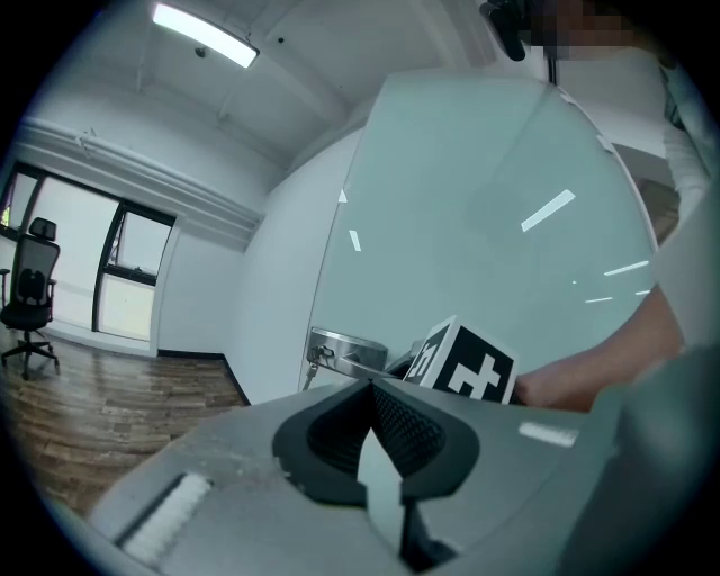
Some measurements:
**Question:** What's the depth to point <222, 293> (metres)?
**Answer:** 1.90m.

**Question:** Is point <307, 135> nearer to the point the photo was taken from than point <257, 336>? Yes or no?
**Answer:** No.

**Question:** Point <234, 268> is how far from the camera (metres)?
**Answer:** 2.02m.

**Question:** Which sits closer to the camera, point <288, 329> or point <285, 214>, in this frame?
**Answer:** Point <288, 329>.

**Question:** What's the length of the vector from point <288, 329> to point <222, 293> (metres)?
**Answer:** 1.74m.

